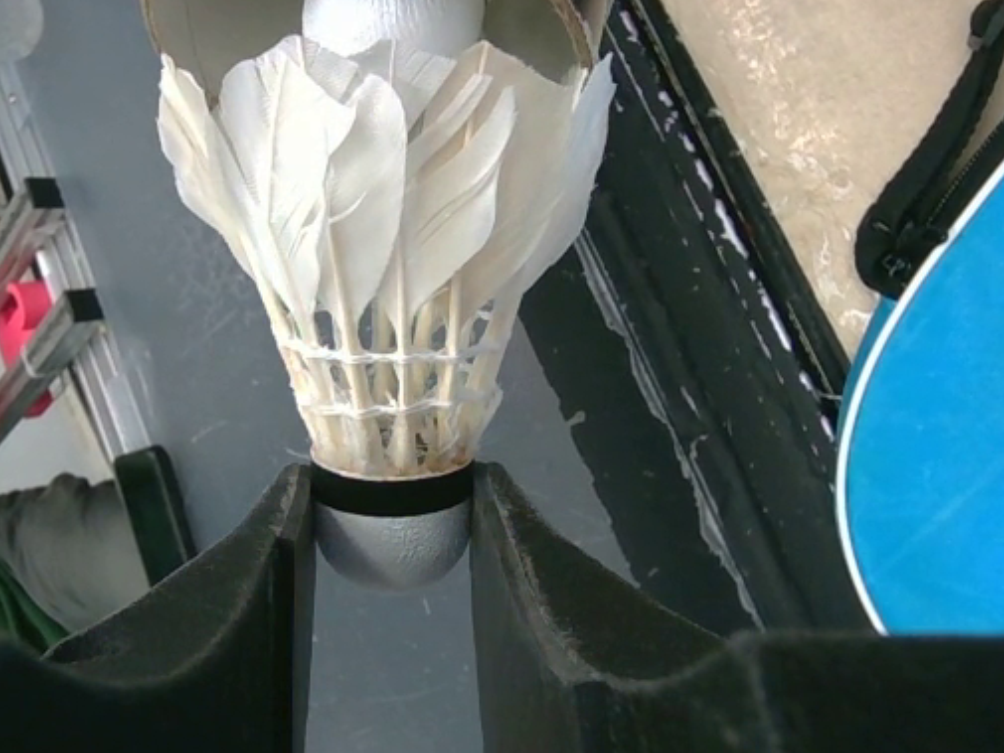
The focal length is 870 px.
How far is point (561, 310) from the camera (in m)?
0.40
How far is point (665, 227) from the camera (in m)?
0.36
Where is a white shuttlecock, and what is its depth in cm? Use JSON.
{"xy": [386, 167], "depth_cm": 10.7}
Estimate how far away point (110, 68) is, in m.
0.65
